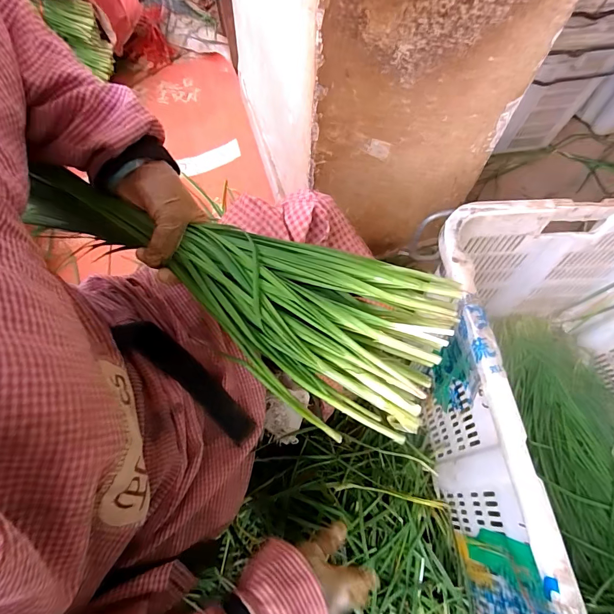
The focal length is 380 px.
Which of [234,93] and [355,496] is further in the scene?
[234,93]

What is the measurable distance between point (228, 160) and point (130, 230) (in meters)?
0.77

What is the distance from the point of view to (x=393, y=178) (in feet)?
2.28

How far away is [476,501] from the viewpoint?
50.9cm

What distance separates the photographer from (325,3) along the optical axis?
0.41 m

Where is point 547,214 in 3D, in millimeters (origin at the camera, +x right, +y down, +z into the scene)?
(349, -134, 545)

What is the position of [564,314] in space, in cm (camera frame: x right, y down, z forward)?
(56.8, 1.6, 82.6)

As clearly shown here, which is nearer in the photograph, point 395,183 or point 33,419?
point 33,419

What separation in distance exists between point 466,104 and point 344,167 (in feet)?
0.71

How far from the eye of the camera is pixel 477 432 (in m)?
0.49

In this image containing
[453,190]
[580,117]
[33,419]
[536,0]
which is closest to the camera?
[33,419]

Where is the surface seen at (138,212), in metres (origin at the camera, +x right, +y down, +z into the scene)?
(-0.154, -0.086, 0.343)

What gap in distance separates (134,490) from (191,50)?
1439 mm

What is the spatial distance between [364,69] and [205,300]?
374 millimetres

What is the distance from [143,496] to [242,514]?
0.38 m

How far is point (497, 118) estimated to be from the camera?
0.66 m

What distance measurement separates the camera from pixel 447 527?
60.8 cm

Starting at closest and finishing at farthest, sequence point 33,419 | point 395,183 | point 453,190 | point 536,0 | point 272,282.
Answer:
point 33,419, point 272,282, point 536,0, point 395,183, point 453,190

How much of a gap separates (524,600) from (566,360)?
53.4 cm

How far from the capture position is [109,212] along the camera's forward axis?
0.34m

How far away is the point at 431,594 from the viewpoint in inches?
21.81

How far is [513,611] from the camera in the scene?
43.0cm
